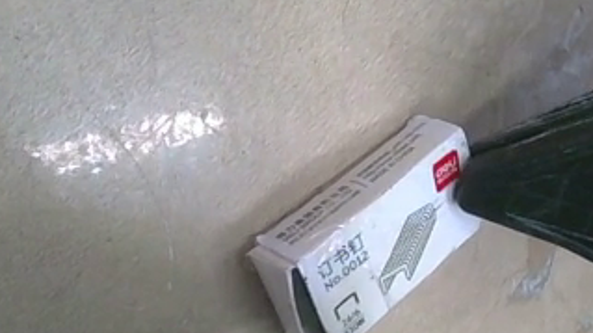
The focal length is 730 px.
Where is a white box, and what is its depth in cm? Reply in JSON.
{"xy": [337, 263], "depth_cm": 15.7}
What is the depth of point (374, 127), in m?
0.17
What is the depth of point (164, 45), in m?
0.13
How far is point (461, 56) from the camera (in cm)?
18.7
